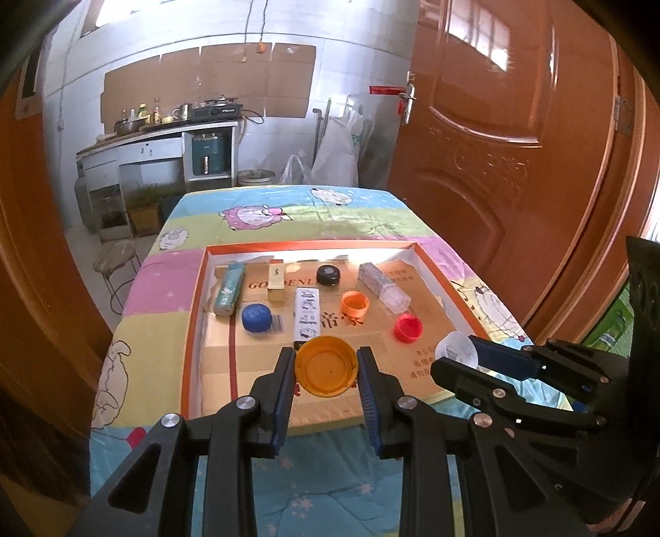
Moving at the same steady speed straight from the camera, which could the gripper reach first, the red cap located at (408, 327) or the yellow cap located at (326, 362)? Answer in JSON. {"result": "the yellow cap"}
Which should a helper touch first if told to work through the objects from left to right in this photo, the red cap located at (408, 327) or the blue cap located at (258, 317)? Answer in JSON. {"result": "the blue cap"}
